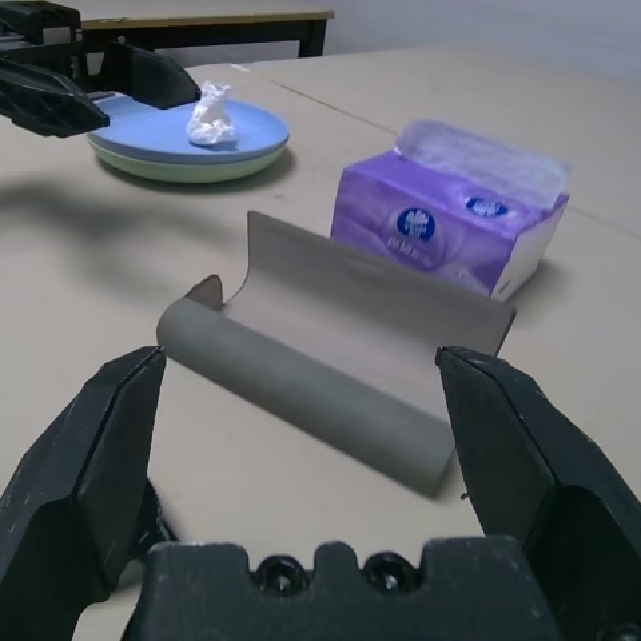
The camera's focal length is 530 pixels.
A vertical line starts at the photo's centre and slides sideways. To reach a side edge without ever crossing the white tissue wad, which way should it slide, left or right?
left
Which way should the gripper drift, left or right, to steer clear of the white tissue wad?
left
